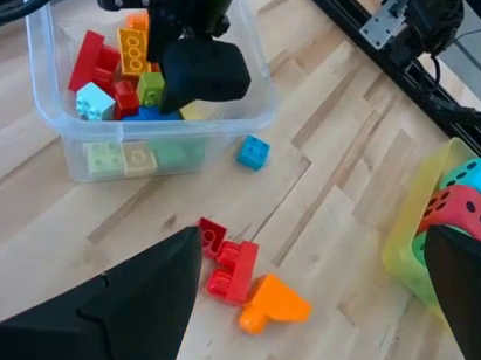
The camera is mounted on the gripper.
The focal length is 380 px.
Q1. Which side of the orange block seen at [275, 304] needs a block so the lime green block seen at [151, 84] can't slide sideways into it, right or left, from the camera's view?
A1. left

Q2. To make space for a caption beside the lime green block seen at [151, 84], away from the orange block seen at [275, 304], should the image be padded on the left or right edge?
A2. left

